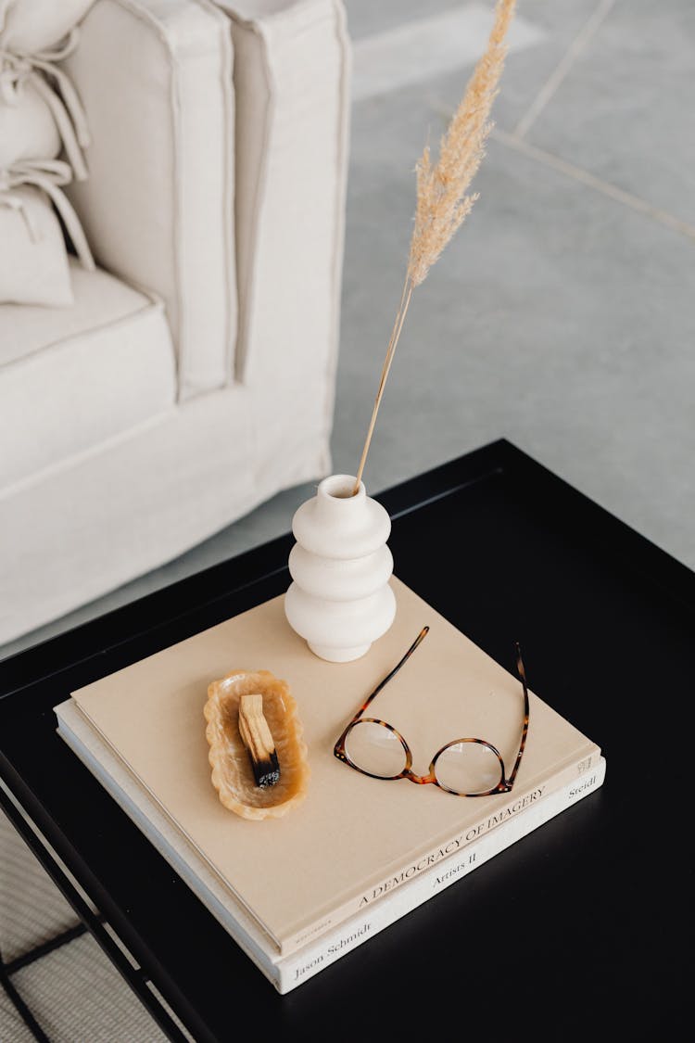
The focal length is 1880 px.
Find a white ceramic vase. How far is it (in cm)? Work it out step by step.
Location: (341, 570)
Edges: (339, 660), (341, 475)
Size in the image = sqrt((341 - 339)^2 + (660 - 475)^2) = 185 px
Actual size: about 14.1 cm
Distance from the camera = focal length * actual size / size in the image = 1880 * 14.1 / 185 = 143.3 cm
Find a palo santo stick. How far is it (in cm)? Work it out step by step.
Location: (259, 740)
Edges: (247, 695), (269, 784)
Size in the image = sqrt((269 - 247)^2 + (784 - 695)^2) = 92 px
Actual size: about 6.7 cm
Distance from the camera = focal length * actual size / size in the image = 1880 * 6.7 / 92 = 136.9 cm
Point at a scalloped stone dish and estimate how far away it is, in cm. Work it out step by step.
Location: (237, 754)
Edges: (241, 669), (269, 818)
Size in the image = sqrt((269 - 241)^2 + (818 - 669)^2) = 152 px
Actual size: about 11.2 cm
Distance from the camera = focal length * actual size / size in the image = 1880 * 11.2 / 152 = 138.5 cm
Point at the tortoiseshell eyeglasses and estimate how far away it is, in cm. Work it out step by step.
Location: (446, 762)
Edges: (337, 740), (519, 760)
Size in the image = sqrt((519 - 337)^2 + (760 - 740)^2) = 183 px
Actual size: about 13.6 cm
Distance from the camera = focal length * actual size / size in the image = 1880 * 13.6 / 183 = 139.7 cm
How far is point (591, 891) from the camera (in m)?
1.354
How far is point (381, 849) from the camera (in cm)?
133.5
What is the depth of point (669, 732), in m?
1.476
